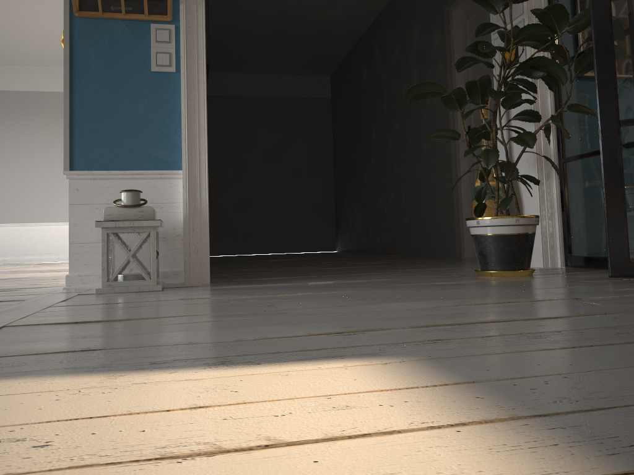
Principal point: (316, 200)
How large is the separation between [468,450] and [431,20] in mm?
5283

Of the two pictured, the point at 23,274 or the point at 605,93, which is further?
the point at 23,274

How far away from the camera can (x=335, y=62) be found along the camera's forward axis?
865 cm

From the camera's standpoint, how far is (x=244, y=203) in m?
8.94

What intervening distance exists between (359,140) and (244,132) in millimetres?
2207

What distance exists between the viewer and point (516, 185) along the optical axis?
138 inches

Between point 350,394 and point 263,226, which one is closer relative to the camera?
point 350,394

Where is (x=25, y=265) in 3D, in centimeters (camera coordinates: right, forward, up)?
(-371, 698, -84)

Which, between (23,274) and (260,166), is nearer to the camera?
(23,274)

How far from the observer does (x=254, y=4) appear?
6.46 metres

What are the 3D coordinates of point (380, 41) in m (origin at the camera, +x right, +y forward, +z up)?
(0.79, 6.81, 1.98)

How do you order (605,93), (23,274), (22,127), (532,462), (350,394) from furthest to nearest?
(22,127) → (23,274) → (605,93) → (350,394) → (532,462)

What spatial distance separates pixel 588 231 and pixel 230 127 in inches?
265

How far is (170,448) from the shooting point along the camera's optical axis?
567 millimetres

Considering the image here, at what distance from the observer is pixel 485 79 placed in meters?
2.79

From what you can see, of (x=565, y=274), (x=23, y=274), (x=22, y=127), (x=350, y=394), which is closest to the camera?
(x=350, y=394)

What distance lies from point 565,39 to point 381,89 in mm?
3648

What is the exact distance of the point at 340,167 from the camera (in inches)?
346

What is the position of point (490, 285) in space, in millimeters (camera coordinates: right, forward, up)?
(711, 2251, -351)

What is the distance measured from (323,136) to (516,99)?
6.77 meters

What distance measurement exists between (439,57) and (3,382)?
16.0 ft

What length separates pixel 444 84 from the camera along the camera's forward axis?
508 cm

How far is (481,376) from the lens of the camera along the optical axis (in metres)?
0.81
